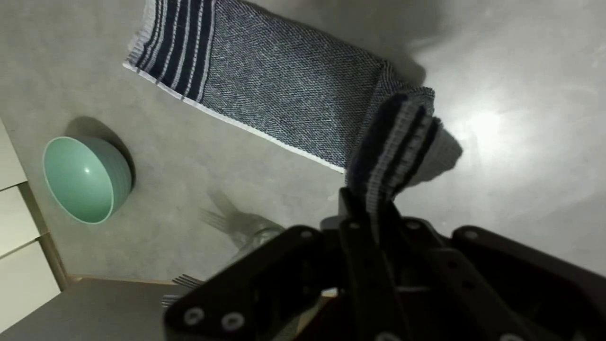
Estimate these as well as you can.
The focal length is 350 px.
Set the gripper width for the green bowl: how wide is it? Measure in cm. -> 15.9 cm
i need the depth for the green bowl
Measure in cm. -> 62.8 cm
